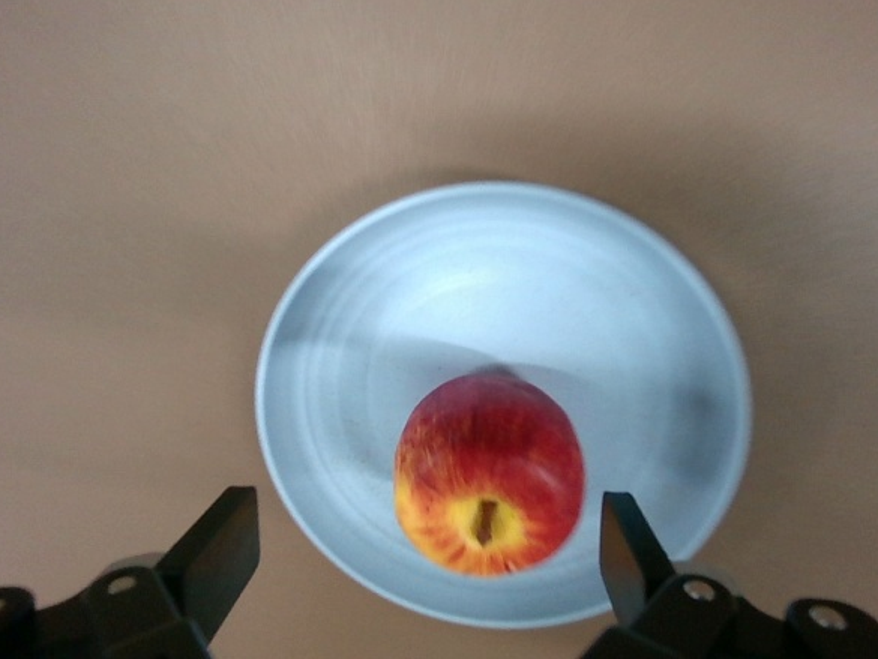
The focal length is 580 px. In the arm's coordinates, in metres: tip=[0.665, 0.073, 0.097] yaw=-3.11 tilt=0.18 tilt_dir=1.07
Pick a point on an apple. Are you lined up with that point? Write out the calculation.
Apple: at (490, 472)
Spot straight below the gripper: (446, 463)
Offset right in the picture ≈ 0.015 m
Offset up in the picture ≈ -0.002 m
Picture right, in the arm's axes = (cos(yaw), sin(yaw)) = (cos(-3.11), sin(-3.11)) = (-1.000, -0.032)
Picture up, in the arm's axes = (-sin(yaw), cos(yaw)) = (0.032, -1.000)
Move = offset right · picture right + offset up · picture up = 0.015 · (-1.000, -0.032) + (-0.002) · (0.032, -1.000) = (-0.015, 0.002) m
New position = tip + move = (0.665, 0.073) + (-0.015, 0.002) = (0.650, 0.075) m
Length of the move = √((-0.015)² + 0.002²) = 0.015 m
Lined up (within 0.02 m)? 0.015 < 0.02, so yes
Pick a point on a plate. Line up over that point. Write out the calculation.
Plate: at (533, 279)
Spot straight below the gripper: (446, 463)
Offset right in the picture ≈ 0.030 m
Offset up in the picture ≈ 0.052 m
Picture right, in the arm's axes = (cos(yaw), sin(yaw)) = (cos(-3.11), sin(-3.11)) = (-1.000, -0.032)
Picture up, in the arm's axes = (-sin(yaw), cos(yaw)) = (0.032, -1.000)
Move = offset right · picture right + offset up · picture up = 0.030 · (-1.000, -0.032) + 0.052 · (0.032, -1.000) = (-0.028, -0.053) m
New position = tip + move = (0.665, 0.073) + (-0.028, -0.053) = (0.637, 0.020) m
Length of the move = √((-0.028)² + (-0.053)²) = 0.060 m
Lined up to begin with (within 0.02 m)? 0.060 ≥ 0.02, so no
